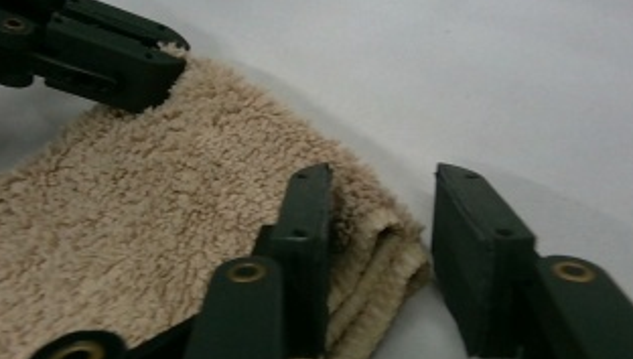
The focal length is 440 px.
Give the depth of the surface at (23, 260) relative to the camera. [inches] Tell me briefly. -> The depth is 4.9 inches.
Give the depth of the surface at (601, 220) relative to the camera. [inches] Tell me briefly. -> The depth is 3.9 inches.
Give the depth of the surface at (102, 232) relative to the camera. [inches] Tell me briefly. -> The depth is 4.7 inches.
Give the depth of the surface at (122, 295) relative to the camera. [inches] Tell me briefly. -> The depth is 4.0 inches.
